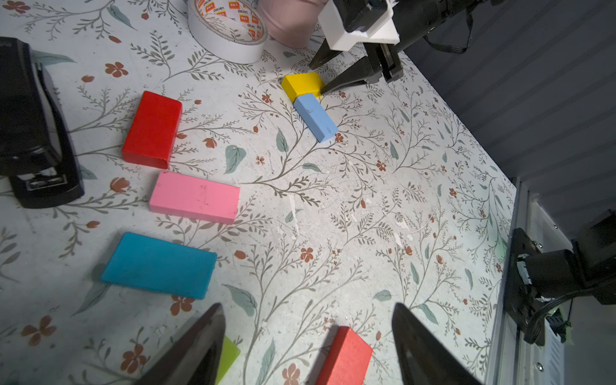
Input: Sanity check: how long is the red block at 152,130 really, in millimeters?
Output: close to 62 millimeters
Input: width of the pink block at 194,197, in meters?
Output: 0.031 meters wide.
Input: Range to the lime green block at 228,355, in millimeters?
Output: The depth is 138 millimeters.
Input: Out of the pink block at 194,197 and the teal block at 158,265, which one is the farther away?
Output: The pink block is the farther one.
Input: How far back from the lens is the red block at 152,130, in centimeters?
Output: Its depth is about 17.4 centimeters.
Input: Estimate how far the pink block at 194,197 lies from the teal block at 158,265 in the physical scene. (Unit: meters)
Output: That's roughly 0.050 meters.
